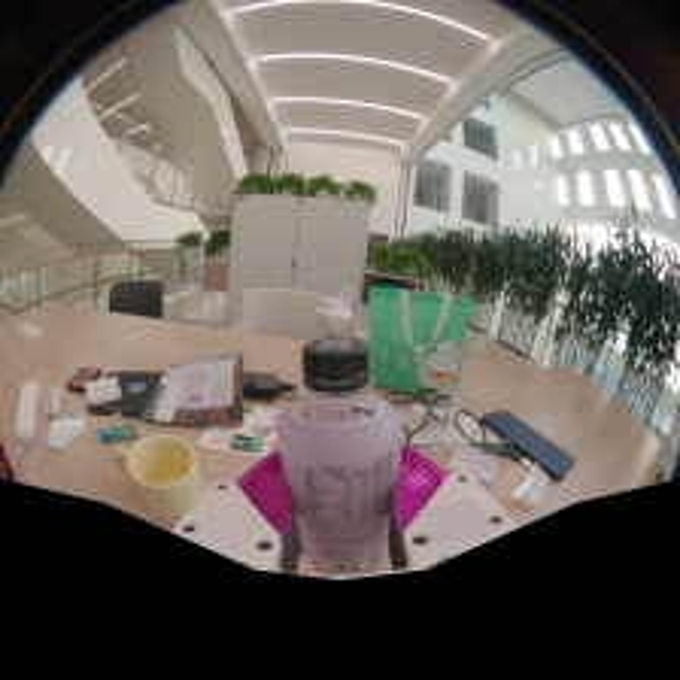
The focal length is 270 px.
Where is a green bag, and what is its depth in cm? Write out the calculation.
Pixel: (417, 341)
Edges: (408, 389), (421, 292)
Span in pixels = √((421 − 408)² + (389 − 292)²) = 98 px
Real span ≈ 24.4 cm
Depth = focal length × real span ÷ span in pixels = 270 × 24.4 ÷ 98 = 67.2 cm
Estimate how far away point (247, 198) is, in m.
2.796
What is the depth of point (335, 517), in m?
0.097
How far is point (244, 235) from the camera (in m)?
2.946
